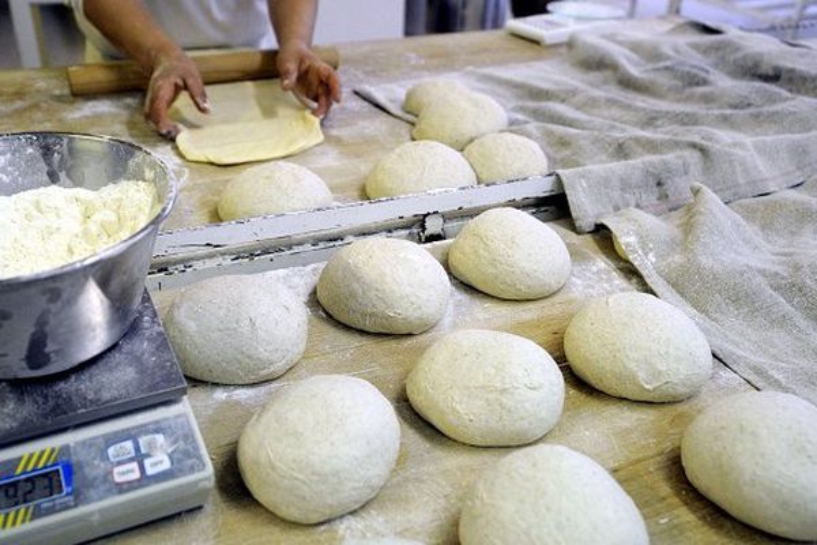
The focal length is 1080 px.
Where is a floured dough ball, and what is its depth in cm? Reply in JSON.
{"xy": [319, 448], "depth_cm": 104.6}
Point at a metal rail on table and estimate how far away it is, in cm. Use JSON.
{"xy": [335, 228], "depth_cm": 135.7}
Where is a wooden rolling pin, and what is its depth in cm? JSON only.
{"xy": [204, 61], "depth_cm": 170.6}
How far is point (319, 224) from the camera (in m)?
1.35
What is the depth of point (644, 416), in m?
1.17
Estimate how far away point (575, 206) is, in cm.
143.5
